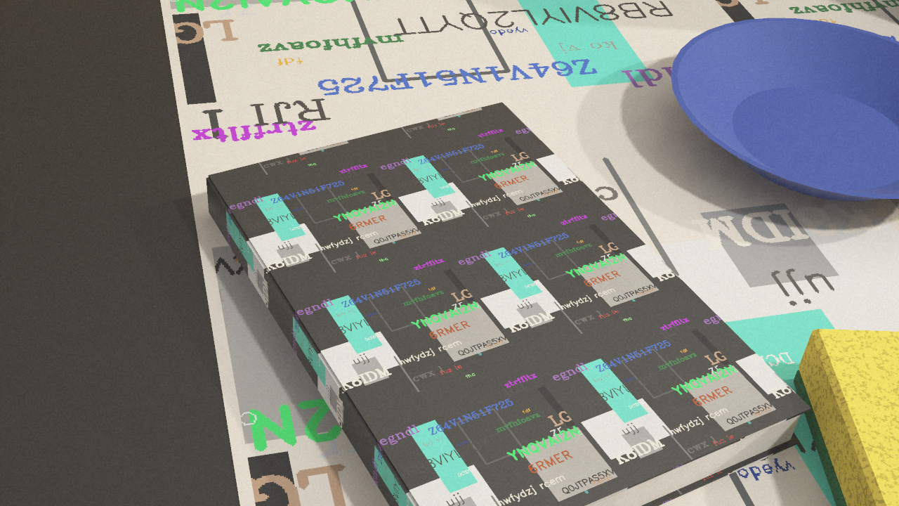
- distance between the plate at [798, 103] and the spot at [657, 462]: 26.2 cm
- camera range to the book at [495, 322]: 40.9 cm
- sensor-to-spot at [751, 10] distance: 64.2 cm
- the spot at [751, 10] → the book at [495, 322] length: 31.9 cm
